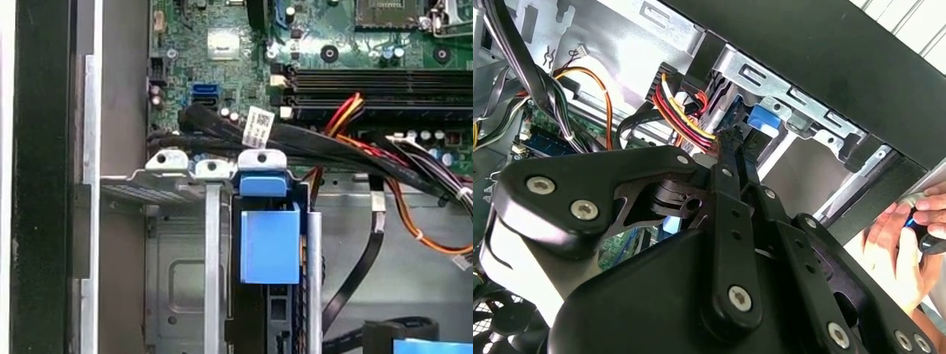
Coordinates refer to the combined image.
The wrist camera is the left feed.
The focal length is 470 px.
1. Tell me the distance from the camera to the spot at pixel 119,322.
249 millimeters
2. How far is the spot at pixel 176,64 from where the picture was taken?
321 millimeters
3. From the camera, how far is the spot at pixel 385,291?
311 millimeters
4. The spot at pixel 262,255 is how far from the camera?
164 millimeters
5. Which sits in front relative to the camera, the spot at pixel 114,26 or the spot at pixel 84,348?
The spot at pixel 84,348
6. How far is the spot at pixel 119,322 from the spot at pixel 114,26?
156 millimeters
